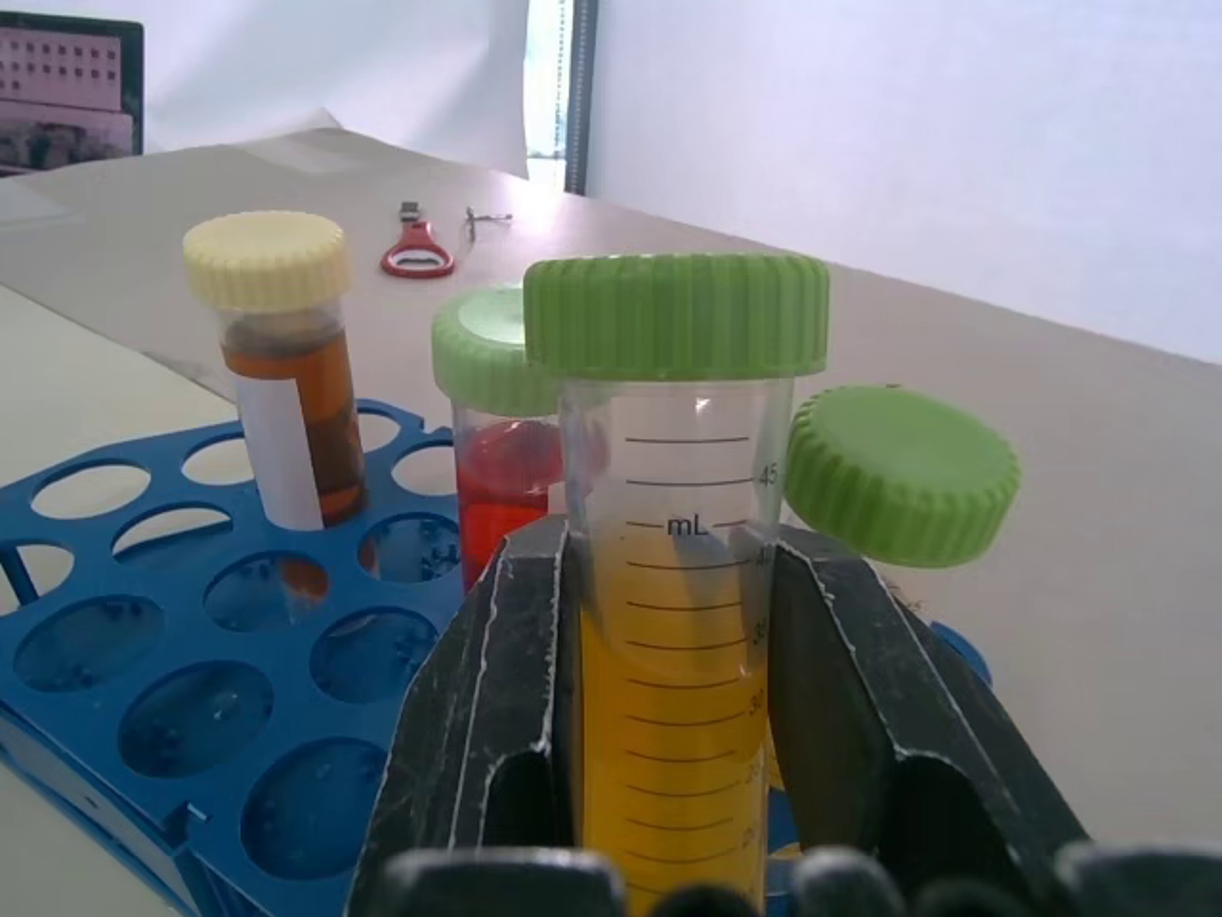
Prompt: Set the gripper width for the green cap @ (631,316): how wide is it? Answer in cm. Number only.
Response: 1.2

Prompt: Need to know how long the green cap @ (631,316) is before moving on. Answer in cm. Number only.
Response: 3.2

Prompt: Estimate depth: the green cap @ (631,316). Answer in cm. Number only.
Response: 7.4

